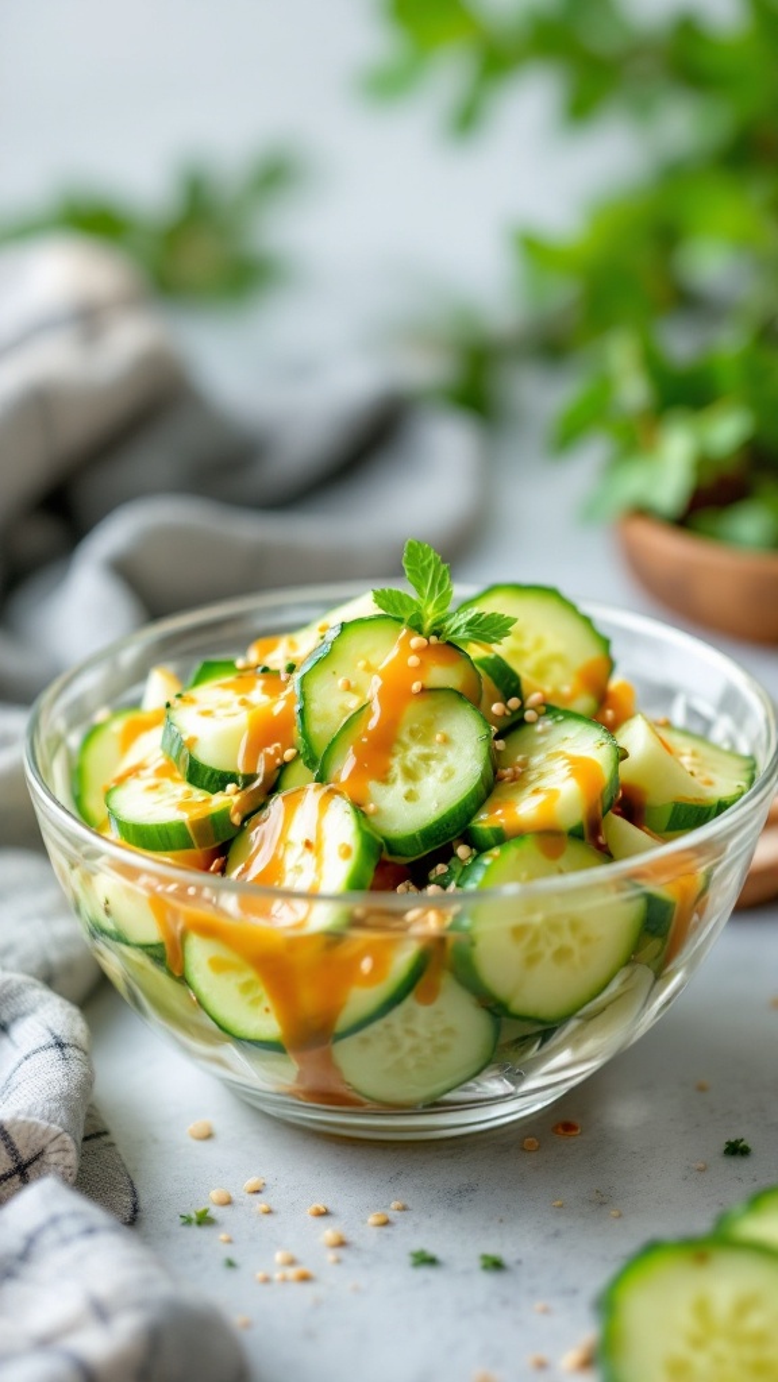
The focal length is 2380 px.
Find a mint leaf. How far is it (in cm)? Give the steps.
Pixel: (428, 582)
Opposite edges: (413, 537), (436, 630)
Size in the image = √((436 − 413)² + (630 − 537)²) = 96 px
True size ≈ 2.0 cm
Distance = focal length × true size / size in the image = 2380 × 2.0 / 96 = 49.6 cm
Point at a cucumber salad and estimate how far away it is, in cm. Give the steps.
Pixel: (396, 817)
Opposite edges: (87, 888), (751, 779)
Size in the image = √((751 − 87)² + (888 − 779)²) = 673 px
True size ≈ 13.4 cm
Distance = focal length × true size / size in the image = 2380 × 13.4 / 673 = 47.4 cm
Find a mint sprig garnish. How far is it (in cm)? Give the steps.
Pixel: (438, 601)
Opposite edges: (403, 568), (500, 641)
Size in the image = √((500 − 403)² + (641 − 568)²) = 121 px
True size ≈ 2.5 cm
Distance = focal length × true size / size in the image = 2380 × 2.5 / 121 = 49.2 cm
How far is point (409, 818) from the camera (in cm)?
46.9
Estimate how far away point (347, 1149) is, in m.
0.50
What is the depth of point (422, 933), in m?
0.44
